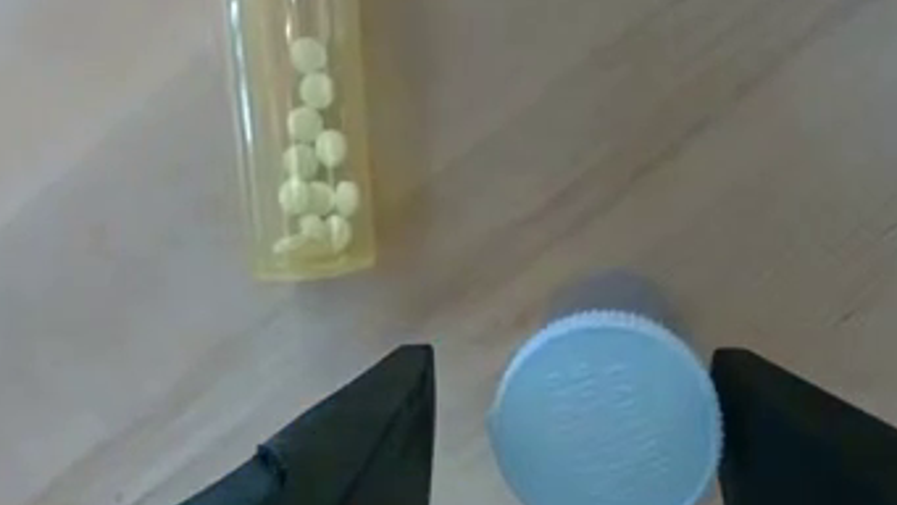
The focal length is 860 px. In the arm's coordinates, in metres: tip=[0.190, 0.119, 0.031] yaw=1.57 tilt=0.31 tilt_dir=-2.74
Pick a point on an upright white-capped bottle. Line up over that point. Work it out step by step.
Upright white-capped bottle: pixel (608, 427)
Where the gripper would land: (589, 389)
Offset right in the picture ≈ 0.003 m
Offset up in the picture ≈ -0.001 m
Picture right, in the arm's axes = (cos(yaw), sin(yaw)) = (cos(1.57), sin(1.57)) = (0.001, 1.000)
Picture up, in the arm's axes = (-sin(yaw), cos(yaw)) = (-1.000, 0.001)
Move = offset right × picture right + offset up × picture up = 0.003 × (0.001, 1.000) + (-0.001) × (-1.000, 0.001) = (0.001, 0.003) m
New position = tip + move = (0.190, 0.119) + (0.001, 0.003) = (0.191, 0.122) m
Distance to move = √(0.001² + 0.003²) = 0.003 m
Lined up to begin with (within 0.02 m)? 0.003 < 0.02, so yes
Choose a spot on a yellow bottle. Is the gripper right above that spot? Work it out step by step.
Yellow bottle: pixel (298, 88)
Where the gripper would land: (589, 389)
Offset right in the picture ≈ -0.055 m
Offset up in the picture ≈ 0.045 m
Picture right, in the arm's axes = (cos(yaw), sin(yaw)) = (cos(1.57), sin(1.57)) = (0.001, 1.000)
Picture up, in the arm's axes = (-sin(yaw), cos(yaw)) = (-1.000, 0.001)
Move = offset right × picture right + offset up × picture up = -0.055 × (0.001, 1.000) + 0.045 × (-1.000, 0.001) = (-0.045, -0.055) m
New position = tip + move = (0.190, 0.119) + (-0.045, -0.055) = (0.145, 0.064) m
Distance to move = √((-0.045)² + (-0.055)²) = 0.071 m
Lined up (within 0.02 m)? 0.071 ≥ 0.02, so no
